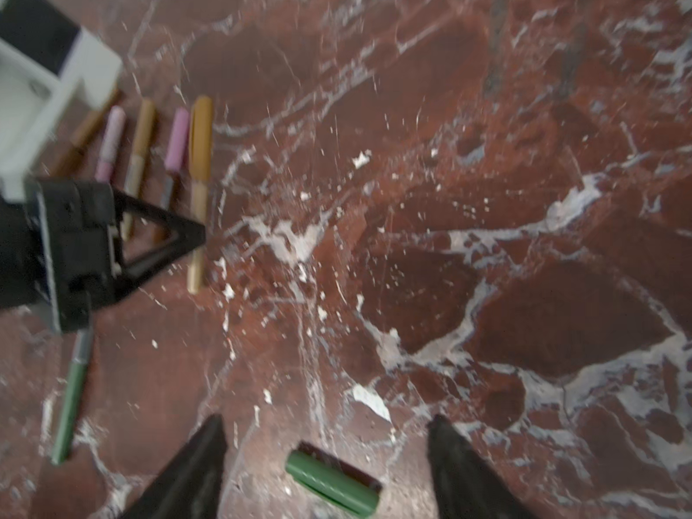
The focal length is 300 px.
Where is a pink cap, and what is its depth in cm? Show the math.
Pixel: (177, 144)
Opposite edges: (171, 171), (185, 109)
Apparent size = √((185 - 171)² + (171 - 109)²) = 64 px
Real size ≈ 6.1 cm
Depth = focal length · real size / apparent size = 300 · 6.1 / 64 = 28.6 cm
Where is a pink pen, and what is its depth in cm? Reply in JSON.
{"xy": [116, 121], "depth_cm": 32.5}
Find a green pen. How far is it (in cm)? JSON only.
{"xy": [67, 412], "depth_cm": 26.3}
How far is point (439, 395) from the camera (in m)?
0.17
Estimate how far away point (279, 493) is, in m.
0.20
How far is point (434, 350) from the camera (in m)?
0.18
